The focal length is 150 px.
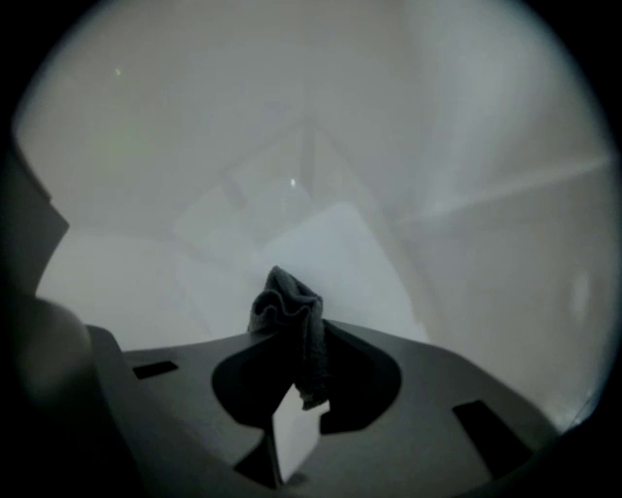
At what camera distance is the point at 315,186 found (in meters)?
0.121

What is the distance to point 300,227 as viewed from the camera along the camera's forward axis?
0.395 ft

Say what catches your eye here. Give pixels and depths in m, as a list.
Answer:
- dark grey cloth (287, 302): 0.105 m
- pale inner walls (320, 225): 0.120 m

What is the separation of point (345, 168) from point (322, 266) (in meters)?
0.091

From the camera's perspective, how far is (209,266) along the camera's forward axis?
0.396 ft

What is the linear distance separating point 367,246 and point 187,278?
0.579ft

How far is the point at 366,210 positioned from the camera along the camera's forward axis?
0.399 feet

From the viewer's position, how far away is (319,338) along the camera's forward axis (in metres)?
0.087

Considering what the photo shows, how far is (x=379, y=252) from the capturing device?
121 mm

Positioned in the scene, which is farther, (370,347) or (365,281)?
(365,281)

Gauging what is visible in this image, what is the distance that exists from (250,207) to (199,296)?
100mm

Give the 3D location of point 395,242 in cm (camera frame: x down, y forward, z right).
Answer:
(-0.6, 12.1, 7.6)

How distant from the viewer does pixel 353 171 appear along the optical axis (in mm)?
122

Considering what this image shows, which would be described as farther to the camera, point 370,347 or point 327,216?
point 327,216

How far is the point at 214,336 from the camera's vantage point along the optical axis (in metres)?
0.118

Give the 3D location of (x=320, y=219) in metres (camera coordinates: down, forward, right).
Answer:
(-0.025, 0.120, 0.008)

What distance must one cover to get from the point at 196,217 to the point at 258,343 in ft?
0.418
